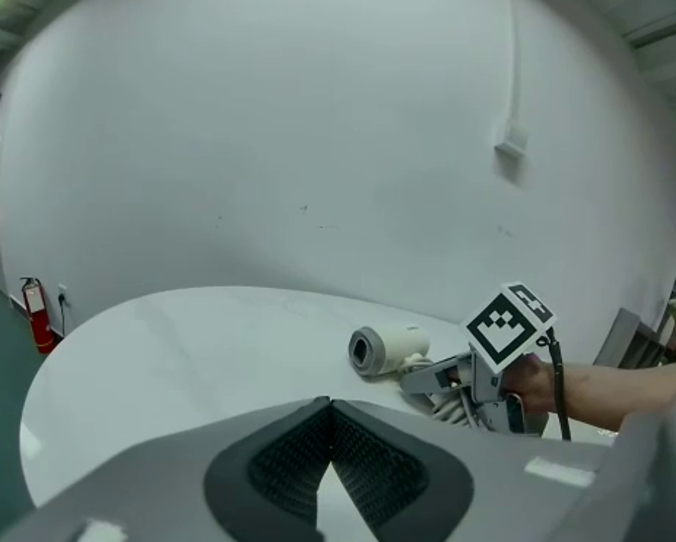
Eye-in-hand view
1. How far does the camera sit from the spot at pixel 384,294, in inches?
25.3 inches
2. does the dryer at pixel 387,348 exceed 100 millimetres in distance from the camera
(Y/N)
Y
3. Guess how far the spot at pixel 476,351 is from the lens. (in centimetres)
20.1 centimetres
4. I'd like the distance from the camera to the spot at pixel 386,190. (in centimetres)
57.7 centimetres
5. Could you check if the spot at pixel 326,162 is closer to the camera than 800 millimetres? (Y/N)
Y
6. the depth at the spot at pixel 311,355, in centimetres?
34.2 centimetres
